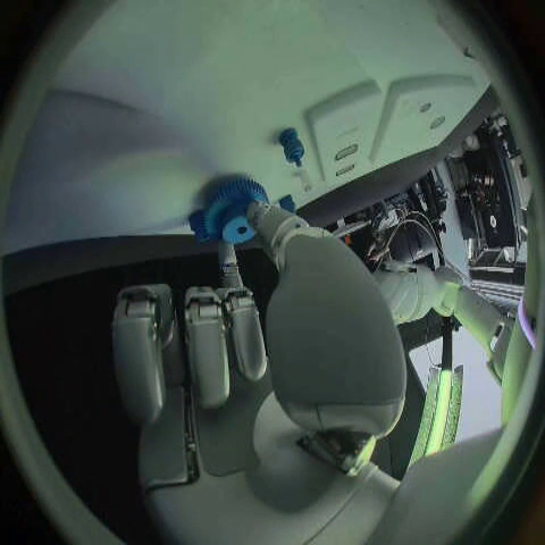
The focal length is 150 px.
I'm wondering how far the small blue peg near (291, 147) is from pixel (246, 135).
It comes to 2.9 centimeters.
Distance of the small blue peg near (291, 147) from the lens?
The depth is 8.8 centimeters.
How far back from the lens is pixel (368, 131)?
9.2 centimeters.
